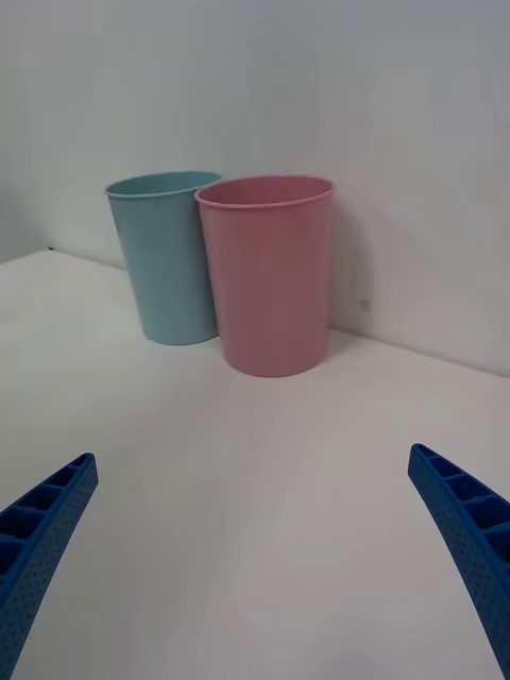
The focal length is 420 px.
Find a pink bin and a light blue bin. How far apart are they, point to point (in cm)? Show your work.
Pink bin: at (271, 281), depth ≈ 46.9 cm
Light blue bin: at (165, 266), depth ≈ 55.4 cm
Offset in the image plane ≈ 14.0 cm
Depth offset = 55.4 - 46.9 = 8.5 cm
Distance = sqrt(offset in the image plane^2 + depth offset^2) = sqrt(14.0^2 + 8.5^2) = 16.4 cm
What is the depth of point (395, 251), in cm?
52.3
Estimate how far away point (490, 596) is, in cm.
8.8
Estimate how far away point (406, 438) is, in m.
0.431
